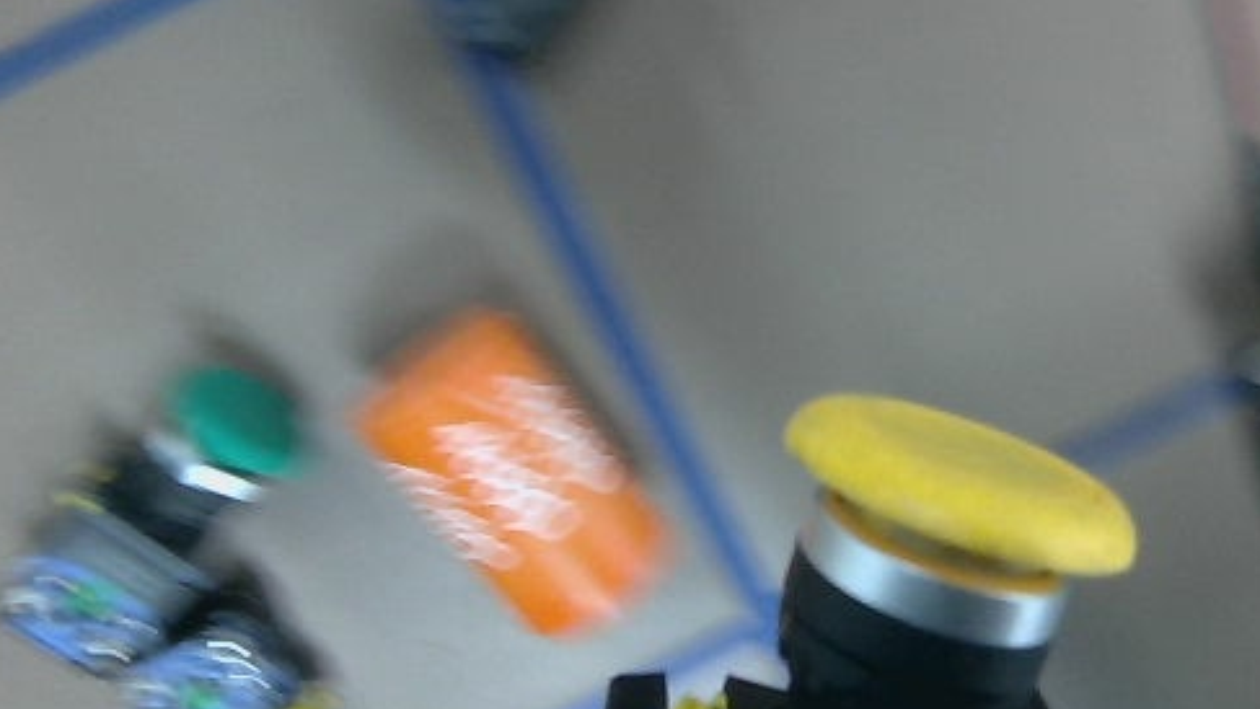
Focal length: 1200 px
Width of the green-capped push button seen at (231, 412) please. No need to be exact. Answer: 4 centimetres
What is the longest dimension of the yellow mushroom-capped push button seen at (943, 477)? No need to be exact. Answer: 4 centimetres
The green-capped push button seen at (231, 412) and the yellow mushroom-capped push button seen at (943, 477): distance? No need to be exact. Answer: 26 centimetres
